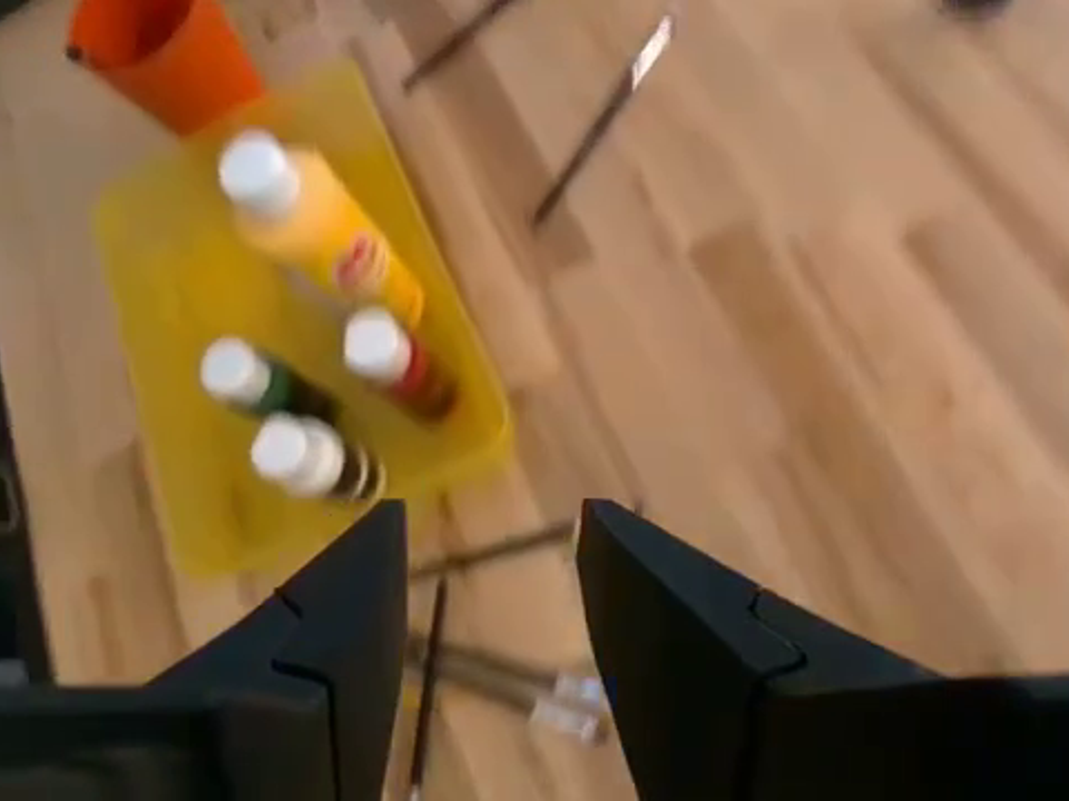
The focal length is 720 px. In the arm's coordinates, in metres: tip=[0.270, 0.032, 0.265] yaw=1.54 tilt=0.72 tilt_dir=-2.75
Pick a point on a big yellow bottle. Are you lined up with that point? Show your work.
Big yellow bottle: at (303, 223)
Where the gripper would land if it went straight down: (645, 587)
Error right in the picture: about -0.117 m
Error up in the picture: about 0.144 m
Picture right, in the arm's axes = (cos(yaw), sin(yaw)) = (cos(1.54), sin(1.54)) = (0.031, 1.000)
Picture up, in the arm's axes = (-sin(yaw), cos(yaw)) = (-1.000, 0.031)
Move = error right * picture right + error up * picture up = -0.117 * (0.031, 1.000) + 0.144 * (-1.000, 0.031) = (-0.148, -0.113) m
Target = tip + move = (0.270, 0.032) + (-0.148, -0.113) = (0.122, -0.081) m
Distance to move = sqrt((-0.148)^2 + (-0.113)^2) = 0.186 m
Lined up (within 0.02 m)? 0.186 >= 0.02, so no
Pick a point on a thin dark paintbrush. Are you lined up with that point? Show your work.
Thin dark paintbrush: at (660, 36)
Where the gripper would land if it went straight down: (645, 587)
Error right in the picture: about 0.034 m
Error up in the picture: about 0.320 m
Picture right, in the arm's axes = (cos(yaw), sin(yaw)) = (cos(1.54), sin(1.54)) = (0.031, 1.000)
Picture up, in the arm's axes = (-sin(yaw), cos(yaw)) = (-1.000, 0.031)
Move = error right * picture right + error up * picture up = 0.034 * (0.031, 1.000) + 0.320 * (-1.000, 0.031) = (-0.319, 0.044) m
Target = tip + move = (0.270, 0.032) + (-0.319, 0.044) = (-0.049, 0.076) m
Distance to move = sqrt((-0.319)^2 + 0.044^2) = 0.322 m
Lined up (within 0.02 m)? 0.322 >= 0.02, so no
